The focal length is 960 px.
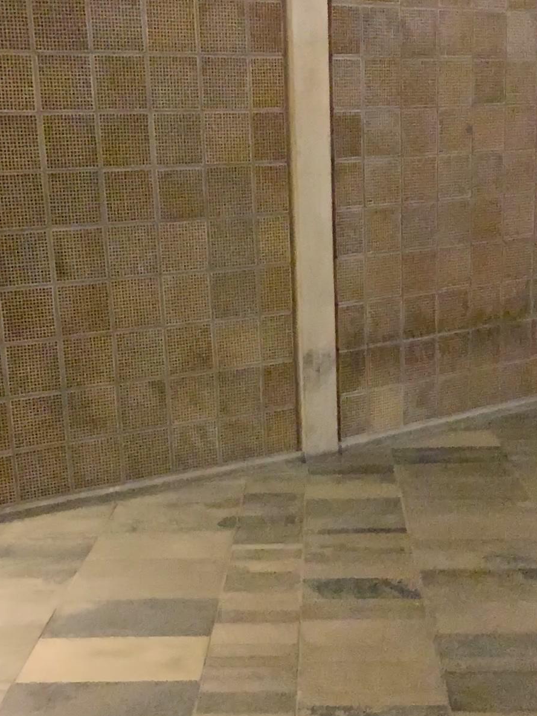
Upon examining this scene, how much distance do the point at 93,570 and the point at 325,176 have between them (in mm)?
2263

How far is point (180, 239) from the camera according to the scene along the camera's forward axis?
463cm

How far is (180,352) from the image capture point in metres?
4.74

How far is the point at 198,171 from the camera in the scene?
4.60 meters

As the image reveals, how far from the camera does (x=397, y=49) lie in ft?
16.3

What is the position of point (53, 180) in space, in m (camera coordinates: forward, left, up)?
(4.32, 0.97, 0.80)

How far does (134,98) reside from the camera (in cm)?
440

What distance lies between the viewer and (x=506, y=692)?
2.89m

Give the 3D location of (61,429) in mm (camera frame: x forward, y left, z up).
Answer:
(4567, 976, -339)

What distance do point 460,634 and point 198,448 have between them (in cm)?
199

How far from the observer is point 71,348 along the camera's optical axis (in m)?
4.50

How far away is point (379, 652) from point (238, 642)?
478 mm

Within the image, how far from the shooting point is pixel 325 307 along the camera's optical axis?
16.3 feet

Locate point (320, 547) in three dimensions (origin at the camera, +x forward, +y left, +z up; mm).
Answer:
(4025, -217, -792)

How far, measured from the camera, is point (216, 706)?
2.91 metres
